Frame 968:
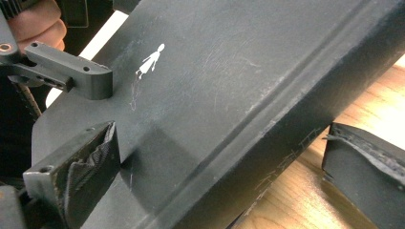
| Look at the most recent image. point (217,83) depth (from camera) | 8.1 cm |
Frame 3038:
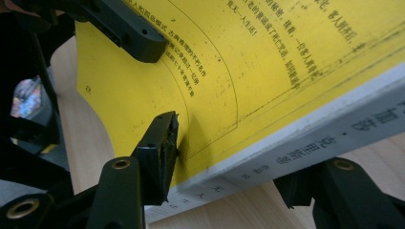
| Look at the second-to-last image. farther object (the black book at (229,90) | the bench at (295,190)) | The bench |
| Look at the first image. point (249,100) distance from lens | 6.9 cm |
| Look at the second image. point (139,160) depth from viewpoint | 7.0 cm |
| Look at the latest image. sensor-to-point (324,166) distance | 6.6 cm |
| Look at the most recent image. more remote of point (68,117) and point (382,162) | Point (68,117) |
